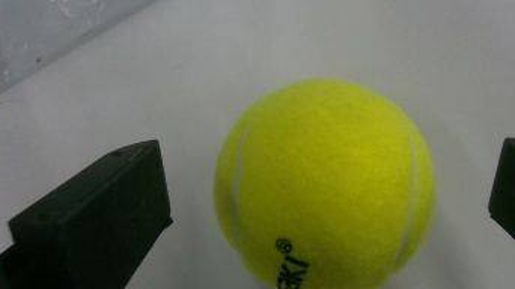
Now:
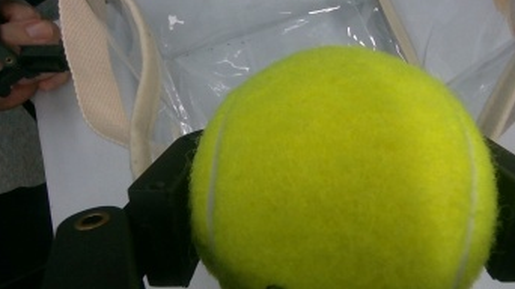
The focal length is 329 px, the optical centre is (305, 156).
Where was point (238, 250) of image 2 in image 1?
moved
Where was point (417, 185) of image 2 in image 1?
moved
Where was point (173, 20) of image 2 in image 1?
out of view
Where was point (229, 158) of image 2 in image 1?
moved
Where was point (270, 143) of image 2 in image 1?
moved
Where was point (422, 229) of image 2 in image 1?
moved
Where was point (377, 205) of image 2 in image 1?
moved
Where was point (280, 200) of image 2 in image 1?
moved
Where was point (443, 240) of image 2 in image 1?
moved
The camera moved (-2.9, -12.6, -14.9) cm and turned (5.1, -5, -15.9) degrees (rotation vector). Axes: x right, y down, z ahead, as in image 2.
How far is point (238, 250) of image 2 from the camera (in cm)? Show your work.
Match in image 1: it moved, so can't triangulate
Estimated depth ≈ 6.4 cm
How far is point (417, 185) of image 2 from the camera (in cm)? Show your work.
Match in image 1: it moved, so can't triangulate
Estimated depth ≈ 6.0 cm
